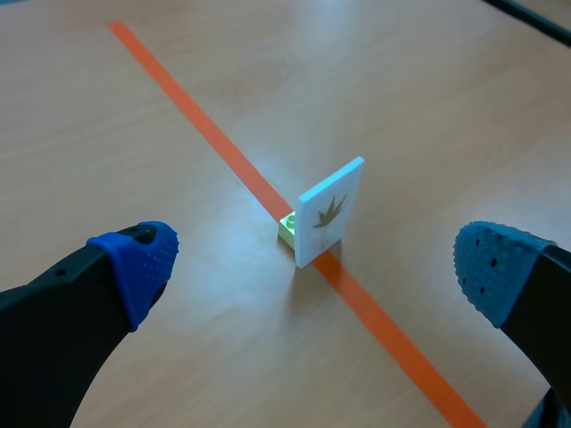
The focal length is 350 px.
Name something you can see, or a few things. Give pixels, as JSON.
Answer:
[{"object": "small green brick", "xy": [288, 227]}]

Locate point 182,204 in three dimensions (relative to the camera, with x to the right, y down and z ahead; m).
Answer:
(-0.089, -0.014, 0.294)

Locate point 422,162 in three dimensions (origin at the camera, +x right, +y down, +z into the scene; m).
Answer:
(0.133, -0.058, 0.348)

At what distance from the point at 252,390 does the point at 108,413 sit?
8.8 centimetres

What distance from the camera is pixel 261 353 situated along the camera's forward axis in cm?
24.0

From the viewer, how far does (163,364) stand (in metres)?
0.230

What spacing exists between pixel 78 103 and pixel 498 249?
14.94 inches

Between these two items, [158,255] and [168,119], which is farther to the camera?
[168,119]

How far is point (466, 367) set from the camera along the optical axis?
250 mm

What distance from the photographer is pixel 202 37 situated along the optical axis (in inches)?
16.29

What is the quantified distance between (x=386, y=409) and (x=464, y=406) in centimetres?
5.5

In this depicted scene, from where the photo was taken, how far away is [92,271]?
7.8 cm

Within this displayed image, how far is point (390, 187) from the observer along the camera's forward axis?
32.7 centimetres

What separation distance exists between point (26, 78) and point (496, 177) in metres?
0.483

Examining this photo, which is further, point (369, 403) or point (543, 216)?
point (543, 216)

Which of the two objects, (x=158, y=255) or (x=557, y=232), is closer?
(x=158, y=255)

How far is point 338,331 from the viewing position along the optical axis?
0.833 feet

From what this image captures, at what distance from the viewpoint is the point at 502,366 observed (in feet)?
0.829
